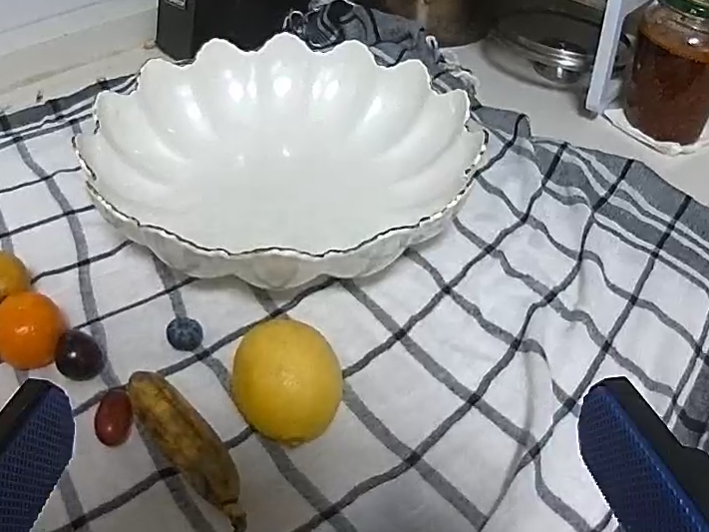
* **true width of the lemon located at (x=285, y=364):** 5 centimeters.
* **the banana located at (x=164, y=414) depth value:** 28 centimeters.
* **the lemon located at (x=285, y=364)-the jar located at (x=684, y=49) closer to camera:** The lemon.
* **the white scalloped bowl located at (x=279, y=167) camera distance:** 49 centimeters.
